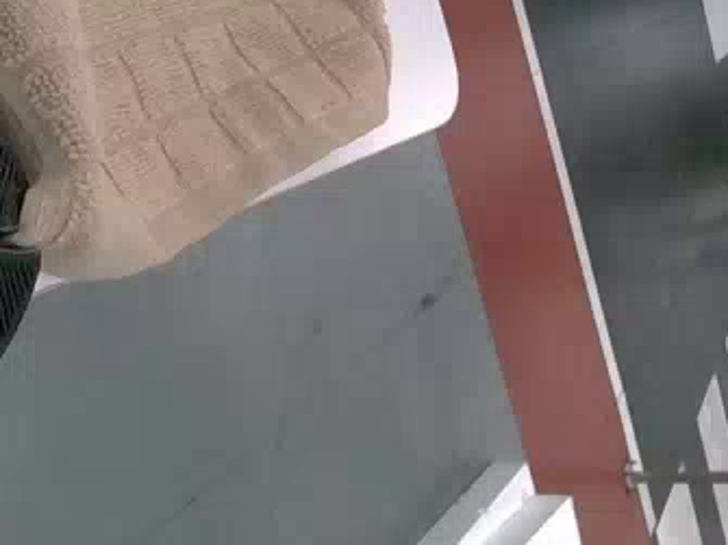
Is point 290,537 or is point 700,535 the farther one from the camera?
point 700,535

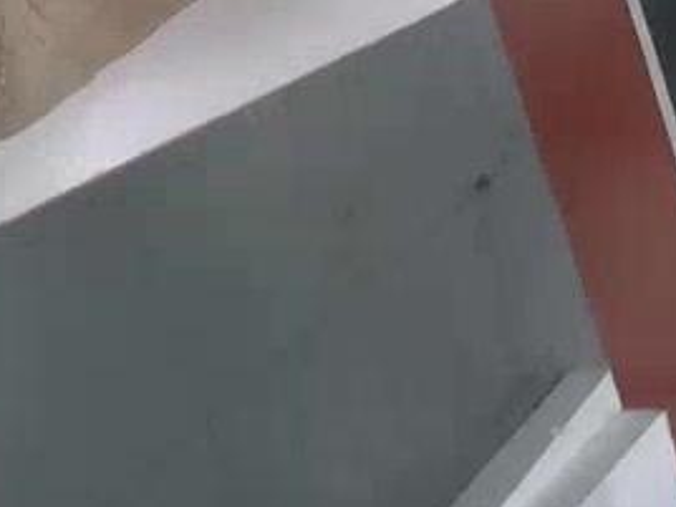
Is point 331,233 or is point 119,339 the farther one from the camera?
point 331,233

